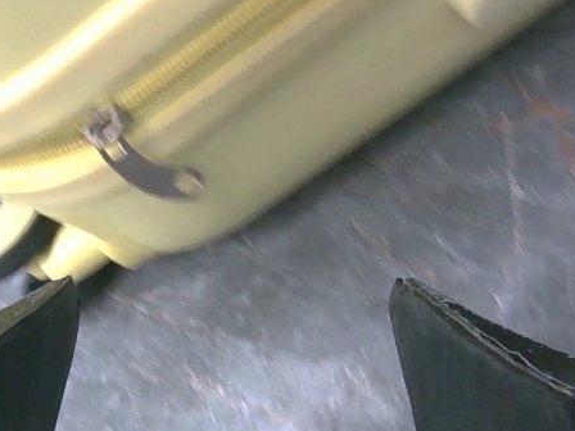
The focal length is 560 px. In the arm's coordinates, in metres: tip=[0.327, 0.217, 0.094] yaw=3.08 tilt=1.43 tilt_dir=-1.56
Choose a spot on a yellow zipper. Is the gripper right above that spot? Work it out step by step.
Yellow zipper: at (144, 92)
Going straight down, the gripper lands at: (328, 368)
Offset right in the image ≈ -0.009 m
Offset up in the image ≈ 0.045 m
Image right, in the arm's axes = (cos(yaw), sin(yaw)) = (cos(3.08), sin(3.08)) = (-0.998, 0.062)
Image up, in the arm's axes = (-sin(yaw), cos(yaw)) = (-0.062, -0.998)
Move = offset right × image right + offset up × image up = -0.009 × (-0.998, 0.062) + 0.045 × (-0.062, -0.998) = (0.006, -0.045) m
Target = tip + move = (0.327, 0.217) + (0.006, -0.045) = (0.333, 0.172) m
Distance to move = √(0.006² + (-0.045)²) = 0.045 m
Lined up (within 0.02 m)? 0.045 ≥ 0.02, so no
